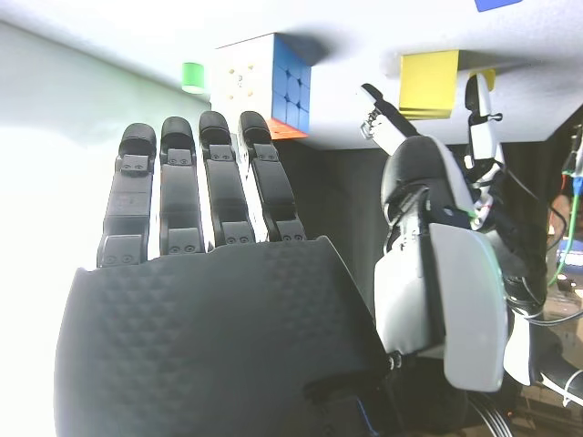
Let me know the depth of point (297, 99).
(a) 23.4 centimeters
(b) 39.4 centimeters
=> b
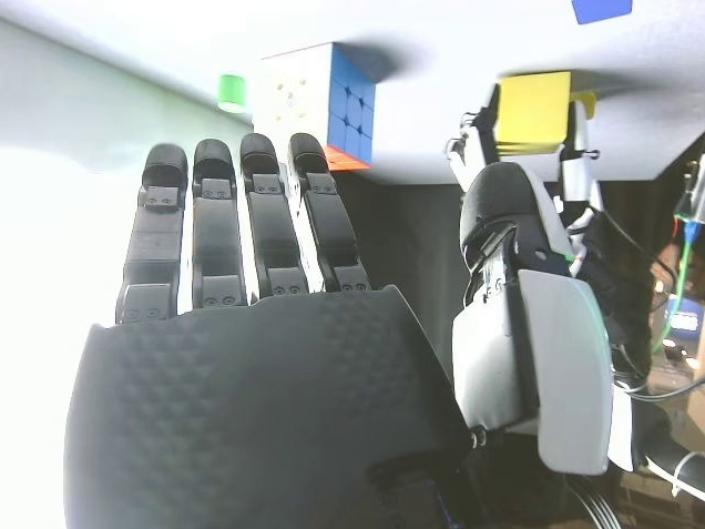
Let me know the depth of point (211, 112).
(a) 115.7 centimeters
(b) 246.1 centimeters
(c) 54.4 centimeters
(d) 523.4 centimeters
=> c
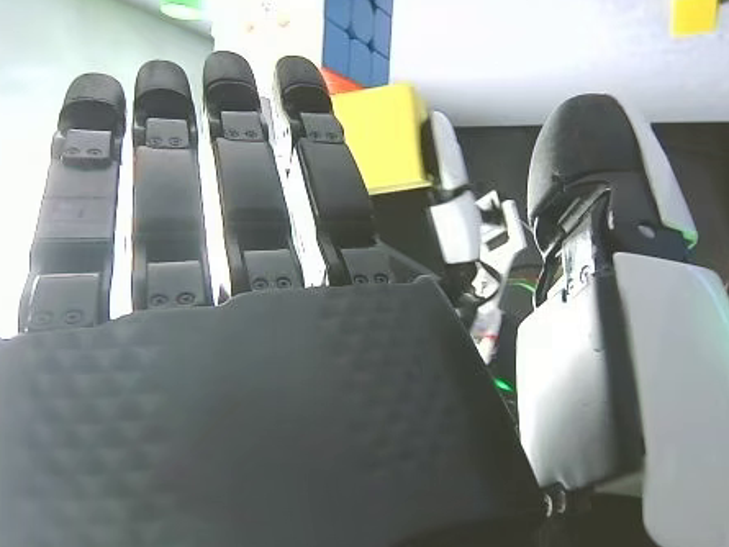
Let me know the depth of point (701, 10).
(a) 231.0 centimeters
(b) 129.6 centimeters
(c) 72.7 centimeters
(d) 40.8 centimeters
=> d
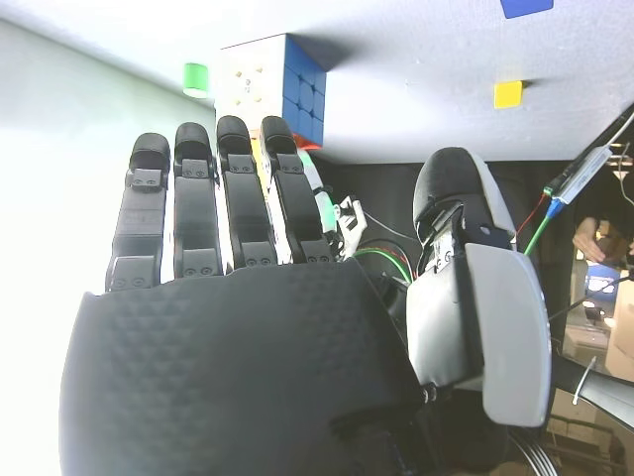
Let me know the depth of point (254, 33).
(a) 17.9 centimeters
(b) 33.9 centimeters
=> b
